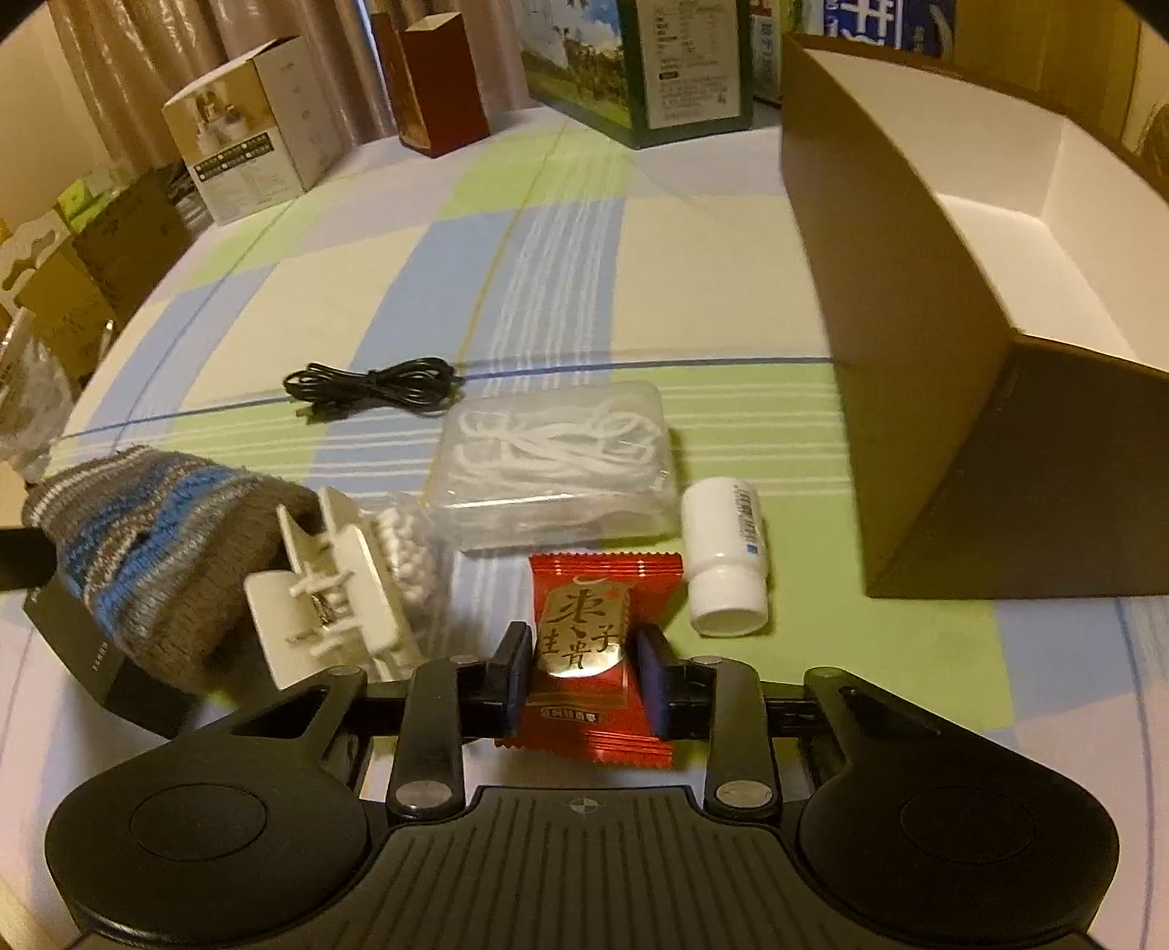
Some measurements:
[INFO] the white bottle long side: 0.051 metres
[INFO] true width of the white bottle: 0.026 metres
[INFO] d(the red snack packet at column 582, row 710, the brown box at column 428, row 67): 0.527 metres
[INFO] nearest to cam (the white bottle|the brown box at column 428, row 67): The white bottle
